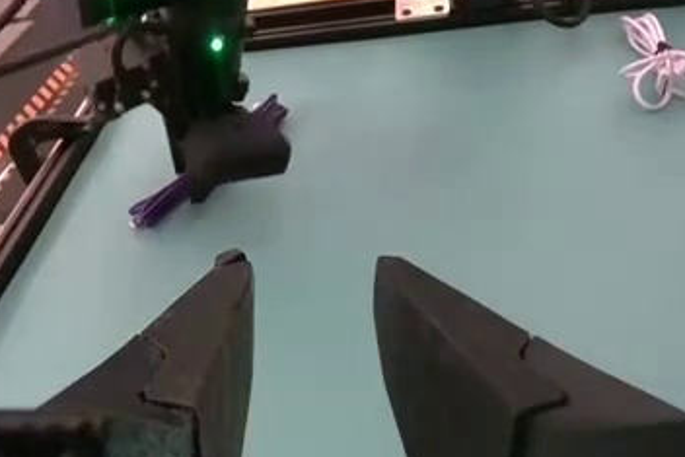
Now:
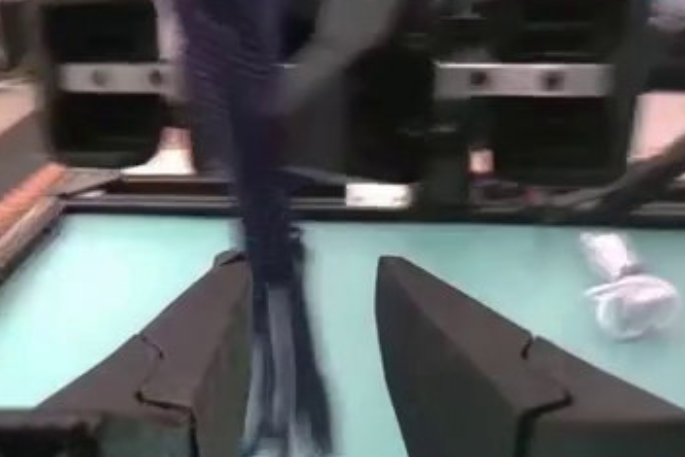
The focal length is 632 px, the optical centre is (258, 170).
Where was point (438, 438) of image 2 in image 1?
on the gripper
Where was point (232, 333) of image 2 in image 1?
on the gripper
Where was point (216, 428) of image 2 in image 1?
on the gripper
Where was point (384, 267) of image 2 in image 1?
on the gripper
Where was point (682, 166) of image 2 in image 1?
out of view
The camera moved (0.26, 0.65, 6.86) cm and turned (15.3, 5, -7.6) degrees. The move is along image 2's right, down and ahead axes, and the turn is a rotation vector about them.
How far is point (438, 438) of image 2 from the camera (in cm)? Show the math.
Same point in image 1: it moves with the camera, so can't triangulate
Estimated depth ≈ 7.8 cm
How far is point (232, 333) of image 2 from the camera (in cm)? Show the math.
Same point in image 1: it moves with the camera, so can't triangulate
Estimated depth ≈ 7.7 cm
